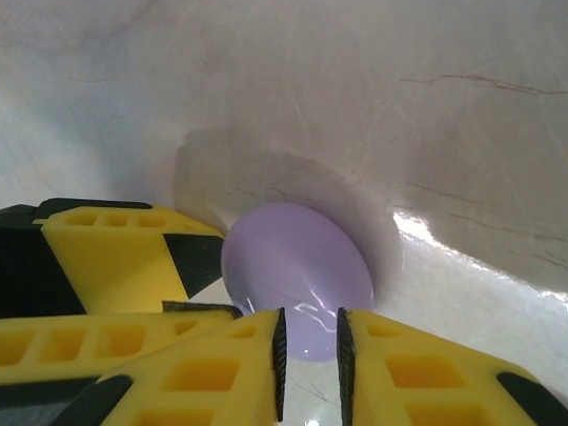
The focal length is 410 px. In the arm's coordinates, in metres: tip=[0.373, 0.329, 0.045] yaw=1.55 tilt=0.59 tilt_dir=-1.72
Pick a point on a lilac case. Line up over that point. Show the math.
Lilac case: pixel (296, 279)
Going straight down, the gripper lands at: (351, 285)
Offset right in the image ≈ -0.014 m
Offset up in the image ≈ 0.000 m
Image right, in the arm's axes = (cos(yaw), sin(yaw)) = (cos(1.55), sin(1.55)) = (0.021, 1.000)
Image up, in the arm's axes = (-sin(yaw), cos(yaw)) = (-1.000, 0.021)
Move = offset right × image right + offset up × image up = -0.014 × (0.021, 1.000) + 0.000 × (-1.000, 0.021) = (0.000, -0.014) m
New position = tip + move = (0.373, 0.329) + (0.000, -0.014) = (0.373, 0.315) m
Distance to move = √(0.000² + (-0.014)²) = 0.014 m
Lined up already (within 0.02 m)? 0.014 < 0.02, so yes
